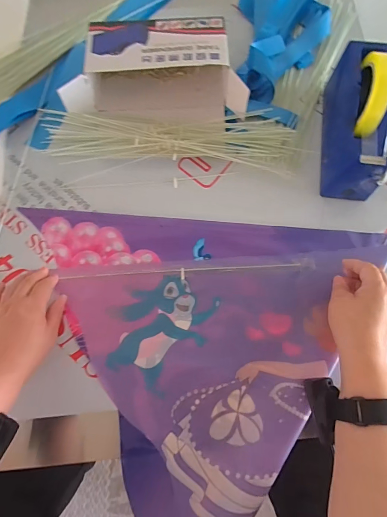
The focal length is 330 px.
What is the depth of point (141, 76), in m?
0.476
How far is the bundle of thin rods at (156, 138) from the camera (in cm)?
52.1
